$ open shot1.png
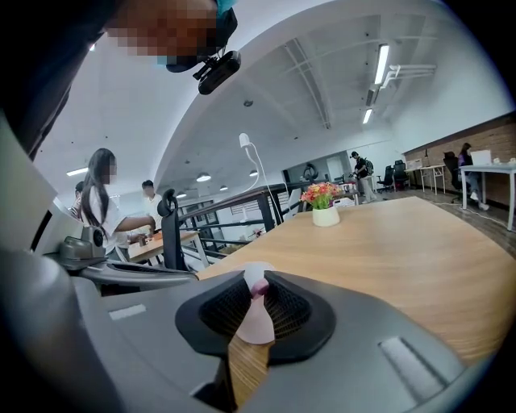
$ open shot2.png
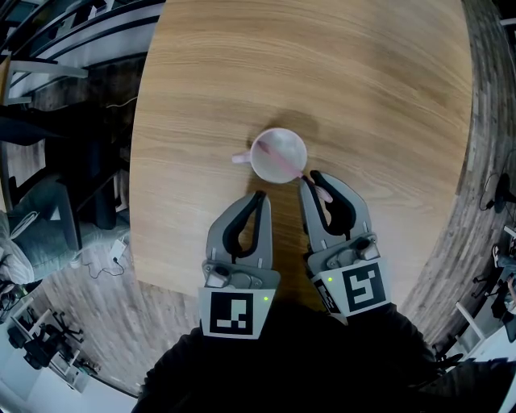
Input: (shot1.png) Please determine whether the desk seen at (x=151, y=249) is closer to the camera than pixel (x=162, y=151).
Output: yes
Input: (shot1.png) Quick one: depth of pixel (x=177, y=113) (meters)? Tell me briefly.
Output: Estimated at 1.24 m.
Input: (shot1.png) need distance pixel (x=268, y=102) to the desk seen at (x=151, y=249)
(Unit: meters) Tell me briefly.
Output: My estimate is 3.80 m.
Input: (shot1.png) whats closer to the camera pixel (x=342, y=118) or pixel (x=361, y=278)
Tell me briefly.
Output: Pixel (x=361, y=278), it seems.
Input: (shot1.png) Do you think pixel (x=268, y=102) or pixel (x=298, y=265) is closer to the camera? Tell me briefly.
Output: Looks like pixel (x=298, y=265).
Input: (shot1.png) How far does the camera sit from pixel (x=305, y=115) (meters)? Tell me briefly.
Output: 3.45 m or so.
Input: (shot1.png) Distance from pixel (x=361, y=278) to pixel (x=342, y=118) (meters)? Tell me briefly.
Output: I get 5.84 m.
